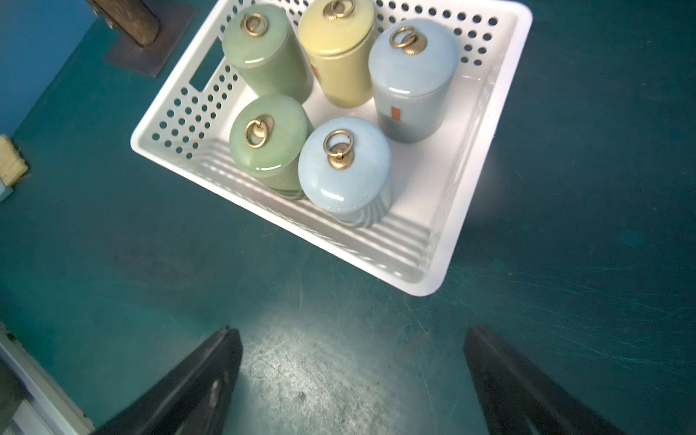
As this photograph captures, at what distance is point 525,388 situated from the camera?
67 mm

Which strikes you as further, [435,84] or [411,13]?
[411,13]

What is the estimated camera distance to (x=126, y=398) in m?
0.28

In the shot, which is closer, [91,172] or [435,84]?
[435,84]

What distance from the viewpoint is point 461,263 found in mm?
250

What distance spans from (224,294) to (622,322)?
39.4 cm

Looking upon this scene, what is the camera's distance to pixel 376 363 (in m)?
0.24

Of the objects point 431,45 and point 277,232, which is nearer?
point 431,45

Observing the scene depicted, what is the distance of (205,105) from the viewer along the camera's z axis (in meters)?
0.31

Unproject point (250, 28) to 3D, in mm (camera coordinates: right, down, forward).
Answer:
(-101, -175, 254)

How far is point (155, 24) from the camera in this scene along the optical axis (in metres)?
0.41

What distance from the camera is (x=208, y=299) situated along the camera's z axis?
0.29 meters

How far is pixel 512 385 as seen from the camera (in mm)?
71

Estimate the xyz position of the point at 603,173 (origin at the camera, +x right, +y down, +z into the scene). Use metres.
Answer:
(0.258, -0.033, 0.245)

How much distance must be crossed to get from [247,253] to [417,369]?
0.22 meters

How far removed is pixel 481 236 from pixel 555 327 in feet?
0.31

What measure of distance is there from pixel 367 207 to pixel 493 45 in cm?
21.2
